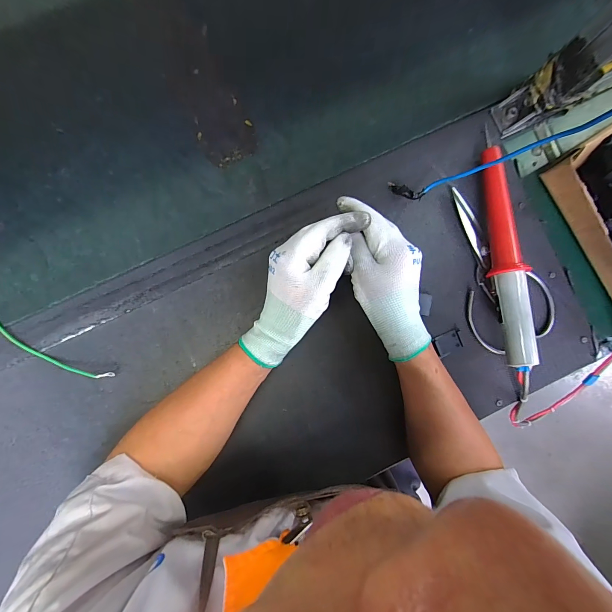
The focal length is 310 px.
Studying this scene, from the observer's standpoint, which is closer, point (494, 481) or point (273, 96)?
point (494, 481)

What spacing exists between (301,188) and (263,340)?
19.1cm

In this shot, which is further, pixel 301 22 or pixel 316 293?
pixel 301 22

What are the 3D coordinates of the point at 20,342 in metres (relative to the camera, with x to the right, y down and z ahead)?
(-0.323, 0.042, 0.353)

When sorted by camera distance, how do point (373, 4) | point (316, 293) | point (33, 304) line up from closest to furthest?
point (316, 293) < point (33, 304) < point (373, 4)

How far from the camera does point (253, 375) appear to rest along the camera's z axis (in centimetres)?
31.9

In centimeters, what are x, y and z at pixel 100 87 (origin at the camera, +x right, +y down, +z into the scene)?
(-24.6, -26.0, 38.2)

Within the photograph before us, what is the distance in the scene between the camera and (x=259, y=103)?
0.386 meters

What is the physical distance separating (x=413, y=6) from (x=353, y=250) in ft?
1.141

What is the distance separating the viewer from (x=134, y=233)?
36.5cm

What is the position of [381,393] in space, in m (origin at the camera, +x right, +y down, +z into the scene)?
(0.089, 0.104, 0.362)

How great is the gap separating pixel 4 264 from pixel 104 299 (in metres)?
0.122

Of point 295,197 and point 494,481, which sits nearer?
point 494,481

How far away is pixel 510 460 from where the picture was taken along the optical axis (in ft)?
4.091

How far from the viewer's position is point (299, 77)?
39.1 centimetres

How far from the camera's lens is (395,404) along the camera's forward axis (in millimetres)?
358

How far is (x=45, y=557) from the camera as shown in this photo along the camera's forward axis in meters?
0.213

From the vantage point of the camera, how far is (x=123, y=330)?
1.184 ft

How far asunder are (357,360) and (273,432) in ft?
0.429

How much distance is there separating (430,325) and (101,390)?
0.394 metres

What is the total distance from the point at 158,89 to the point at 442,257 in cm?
40.1

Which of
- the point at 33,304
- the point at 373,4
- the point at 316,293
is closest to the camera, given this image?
the point at 316,293

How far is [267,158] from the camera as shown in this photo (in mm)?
378
